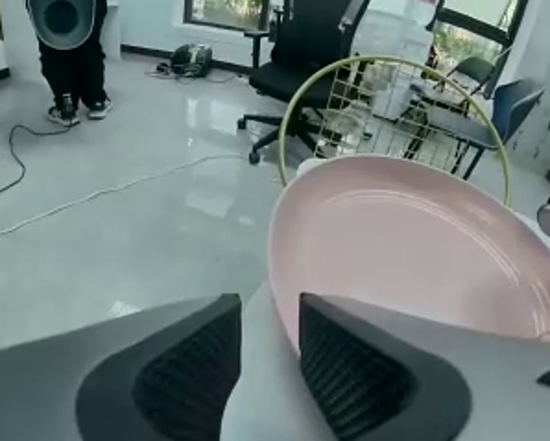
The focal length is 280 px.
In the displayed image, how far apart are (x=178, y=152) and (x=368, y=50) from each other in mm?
1498

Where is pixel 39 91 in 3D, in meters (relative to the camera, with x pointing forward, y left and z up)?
(1.629, 1.870, 0.924)

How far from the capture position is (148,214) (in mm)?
1069

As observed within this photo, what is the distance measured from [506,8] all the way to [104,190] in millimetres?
3671

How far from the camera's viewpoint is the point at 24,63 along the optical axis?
5.372 feet

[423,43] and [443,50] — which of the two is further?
[443,50]

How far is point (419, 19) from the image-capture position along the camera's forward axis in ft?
5.578

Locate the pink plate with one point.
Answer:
[447, 255]

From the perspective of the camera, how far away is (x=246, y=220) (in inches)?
45.47

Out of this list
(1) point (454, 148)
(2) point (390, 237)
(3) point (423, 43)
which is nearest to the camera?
(2) point (390, 237)

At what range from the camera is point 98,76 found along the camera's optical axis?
4.519 ft

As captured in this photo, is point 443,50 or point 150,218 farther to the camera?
point 443,50

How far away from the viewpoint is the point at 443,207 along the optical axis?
0.248 m

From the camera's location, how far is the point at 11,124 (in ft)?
4.192

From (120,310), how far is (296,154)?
3.770ft

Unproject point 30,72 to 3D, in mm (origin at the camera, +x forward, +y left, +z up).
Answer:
(1690, 2126, 1157)

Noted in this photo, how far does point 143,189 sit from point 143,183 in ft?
0.129

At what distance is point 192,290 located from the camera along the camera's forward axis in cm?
89.6
